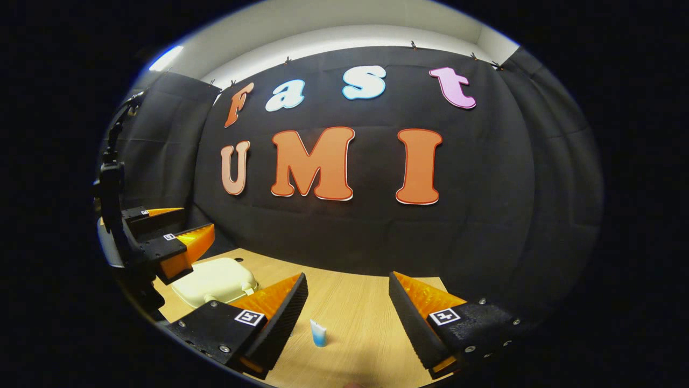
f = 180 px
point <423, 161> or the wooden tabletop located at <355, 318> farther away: point <423, 161>
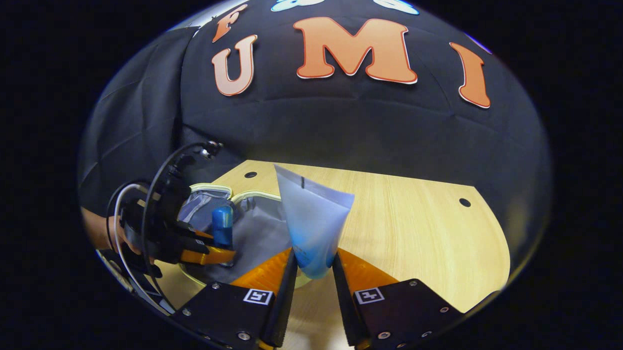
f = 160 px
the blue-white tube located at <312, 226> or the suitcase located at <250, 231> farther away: suitcase
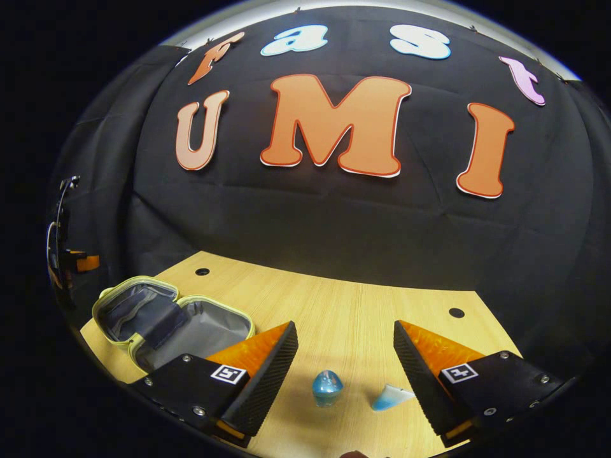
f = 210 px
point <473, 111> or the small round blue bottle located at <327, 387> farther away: point <473, 111>
